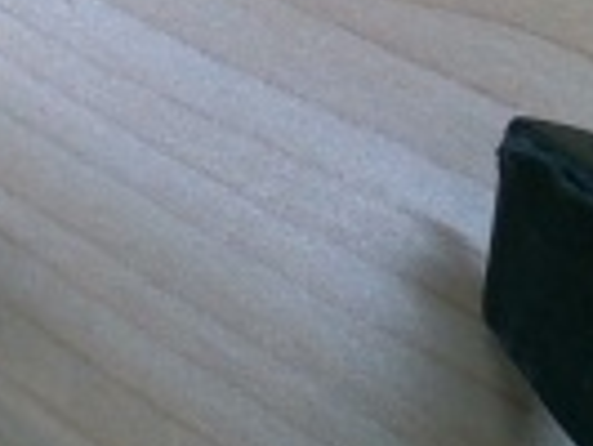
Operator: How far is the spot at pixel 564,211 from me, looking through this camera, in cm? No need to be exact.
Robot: Estimated at 8 cm.
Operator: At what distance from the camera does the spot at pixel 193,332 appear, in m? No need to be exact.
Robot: It's about 0.11 m away.
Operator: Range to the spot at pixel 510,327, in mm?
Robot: The depth is 107 mm.
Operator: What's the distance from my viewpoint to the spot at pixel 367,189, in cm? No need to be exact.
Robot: That's 12 cm.
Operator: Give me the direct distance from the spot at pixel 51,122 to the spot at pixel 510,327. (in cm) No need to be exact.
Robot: Around 6 cm, point to point.
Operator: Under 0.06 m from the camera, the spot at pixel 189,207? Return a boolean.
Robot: False
